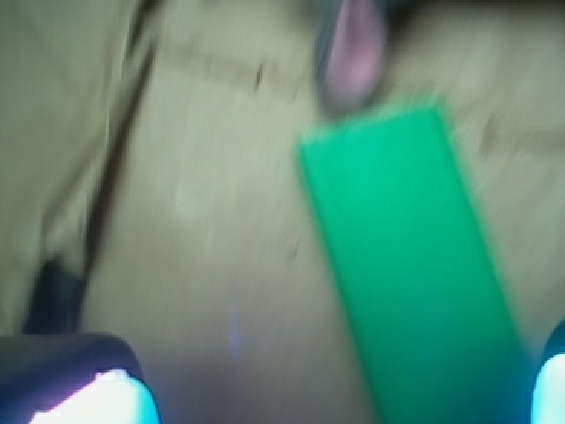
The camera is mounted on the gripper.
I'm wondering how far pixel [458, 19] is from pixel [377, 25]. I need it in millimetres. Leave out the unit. 27
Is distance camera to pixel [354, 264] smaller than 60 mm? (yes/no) no
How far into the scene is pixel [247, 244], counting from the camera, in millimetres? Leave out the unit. 107
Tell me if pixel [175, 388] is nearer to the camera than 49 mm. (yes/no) no
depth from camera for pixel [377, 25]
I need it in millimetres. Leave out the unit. 88
